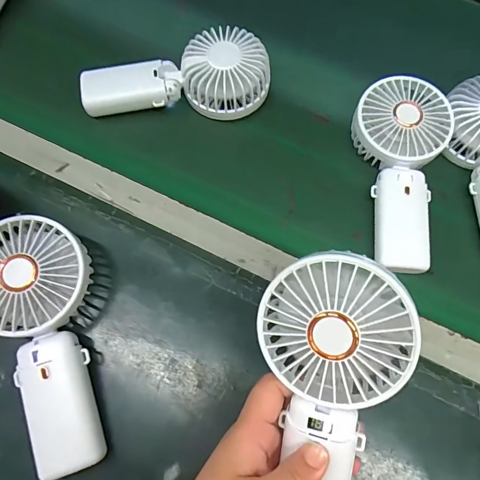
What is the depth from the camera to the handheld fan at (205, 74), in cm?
38.9
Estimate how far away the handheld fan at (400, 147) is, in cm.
36.1
